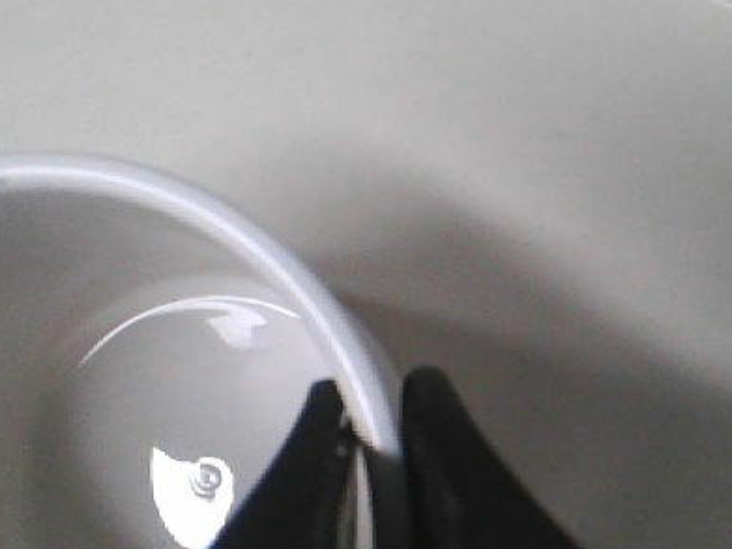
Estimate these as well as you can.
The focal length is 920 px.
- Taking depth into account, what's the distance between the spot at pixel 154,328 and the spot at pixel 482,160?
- approximately 7.6cm
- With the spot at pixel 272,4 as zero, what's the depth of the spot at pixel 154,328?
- approximately -3.6cm
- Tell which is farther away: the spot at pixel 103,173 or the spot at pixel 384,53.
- the spot at pixel 384,53
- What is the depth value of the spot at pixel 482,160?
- approximately 19.6cm
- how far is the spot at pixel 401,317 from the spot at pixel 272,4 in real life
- approximately 7.9cm
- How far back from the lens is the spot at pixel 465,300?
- approximately 19.2cm
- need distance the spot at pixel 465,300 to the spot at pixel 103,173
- approximately 9.7cm
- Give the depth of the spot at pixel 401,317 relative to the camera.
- approximately 19.4cm
